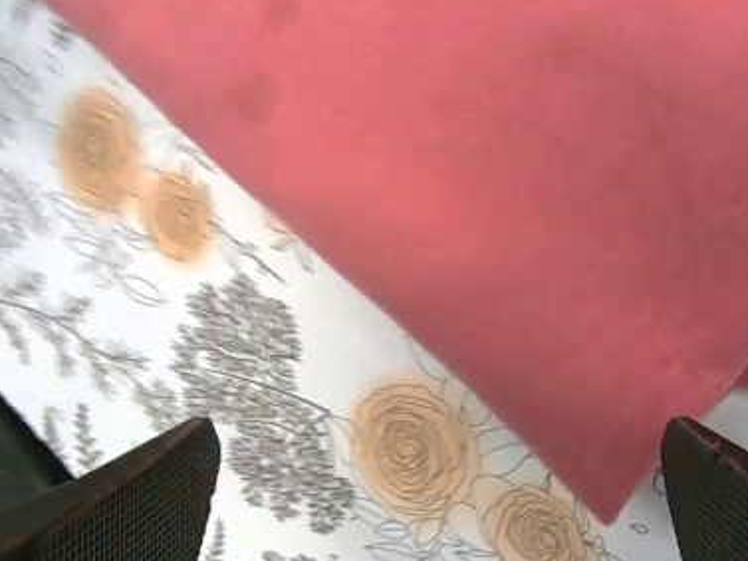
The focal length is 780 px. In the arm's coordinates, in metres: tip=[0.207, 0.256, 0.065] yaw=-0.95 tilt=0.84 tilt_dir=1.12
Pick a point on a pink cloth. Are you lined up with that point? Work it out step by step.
Pink cloth: at (649, 127)
Spot straight below the gripper: (514, 396)
Error right in the picture ~ 0.030 m
Error up in the picture ~ 0.059 m
Picture right, in the arm's axes = (cos(yaw), sin(yaw)) = (cos(-0.95), sin(-0.95)) = (0.582, -0.813)
Picture up, in the arm's axes = (-sin(yaw), cos(yaw)) = (0.813, 0.582)
Move = error right * picture right + error up * picture up = 0.030 * (0.582, -0.813) + 0.059 * (0.813, 0.582) = (0.065, 0.010) m
Target = tip + move = (0.207, 0.256) + (0.065, 0.010) = (0.272, 0.266) m
Length of the move = sqrt(0.065**2 + 0.010**2) = 0.066 m
Lined up (within 0.02 m)? 0.066 >= 0.02, so no
